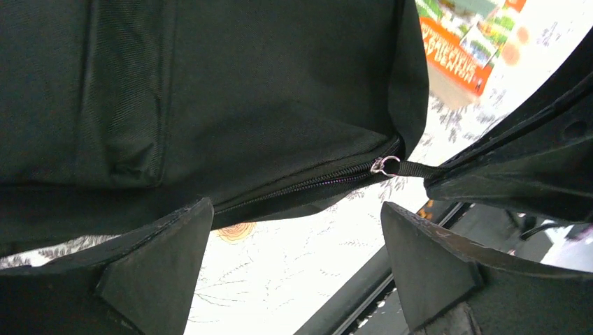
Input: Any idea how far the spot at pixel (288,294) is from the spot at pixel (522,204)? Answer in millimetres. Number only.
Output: 190
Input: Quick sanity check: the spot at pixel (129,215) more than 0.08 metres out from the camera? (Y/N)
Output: Y
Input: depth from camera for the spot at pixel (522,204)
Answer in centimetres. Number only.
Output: 16.9
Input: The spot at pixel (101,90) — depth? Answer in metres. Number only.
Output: 0.193
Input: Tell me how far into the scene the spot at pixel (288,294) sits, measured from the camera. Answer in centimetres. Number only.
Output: 26.6
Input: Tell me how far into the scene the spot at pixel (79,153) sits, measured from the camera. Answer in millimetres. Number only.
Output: 188
